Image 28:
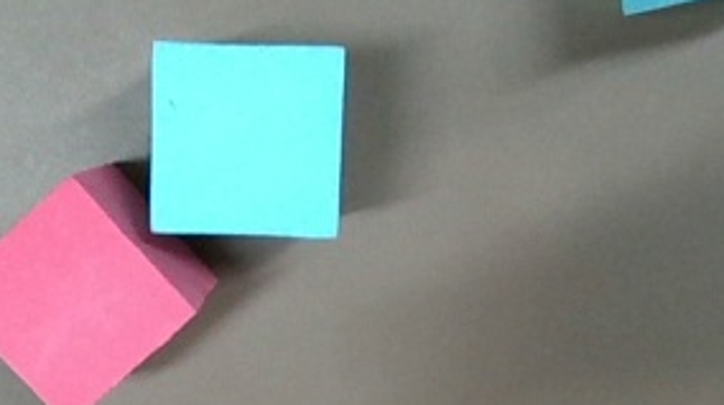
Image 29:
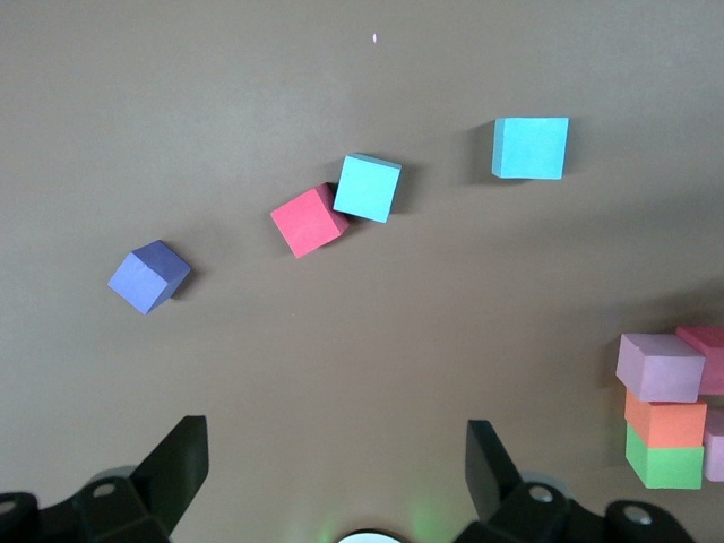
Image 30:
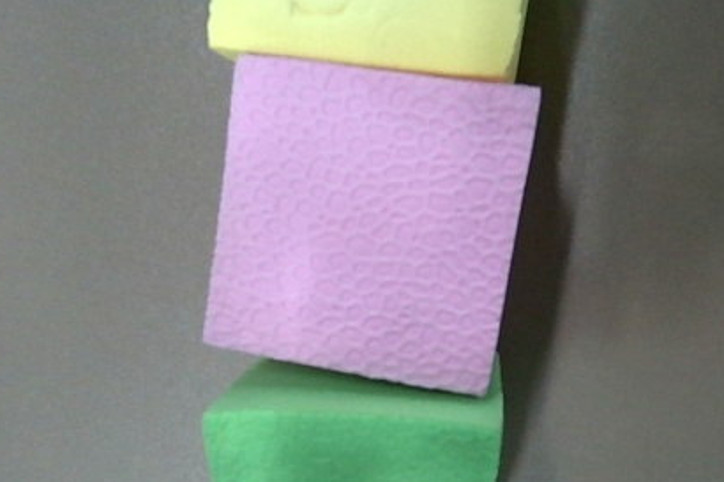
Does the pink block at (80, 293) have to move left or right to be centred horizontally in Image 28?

Right.

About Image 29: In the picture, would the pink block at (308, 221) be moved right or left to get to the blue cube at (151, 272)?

Left.

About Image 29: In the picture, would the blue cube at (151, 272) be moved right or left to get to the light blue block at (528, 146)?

Right.

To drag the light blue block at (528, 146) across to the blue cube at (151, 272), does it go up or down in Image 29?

Down.

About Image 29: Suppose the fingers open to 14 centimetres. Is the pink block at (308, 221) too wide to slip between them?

No.

